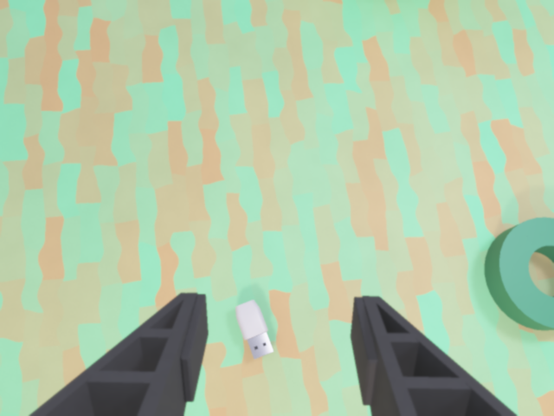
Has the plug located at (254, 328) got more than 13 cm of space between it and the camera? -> Yes.
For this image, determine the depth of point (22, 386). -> 26.7 cm.
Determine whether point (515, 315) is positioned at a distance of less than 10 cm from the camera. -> No.
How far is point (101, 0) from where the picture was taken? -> 34.5 cm.
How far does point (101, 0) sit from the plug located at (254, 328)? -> 25.9 cm.
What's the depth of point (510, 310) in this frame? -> 29.0 cm.
